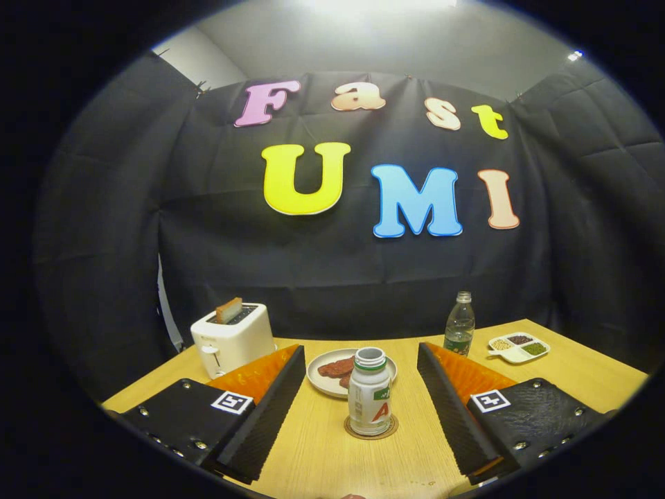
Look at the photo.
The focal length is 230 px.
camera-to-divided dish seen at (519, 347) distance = 38.4 centimetres.
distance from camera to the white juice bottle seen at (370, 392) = 19.6 centimetres.
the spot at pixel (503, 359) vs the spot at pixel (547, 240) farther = The spot at pixel (547, 240).
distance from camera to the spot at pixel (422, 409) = 28.4 centimetres.
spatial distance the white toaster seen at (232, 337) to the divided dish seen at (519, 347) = 66.9 centimetres.
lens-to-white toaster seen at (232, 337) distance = 35.0 centimetres.
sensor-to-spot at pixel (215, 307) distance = 70.5 centimetres.
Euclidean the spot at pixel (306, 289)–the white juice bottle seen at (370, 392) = 52.9 centimetres.
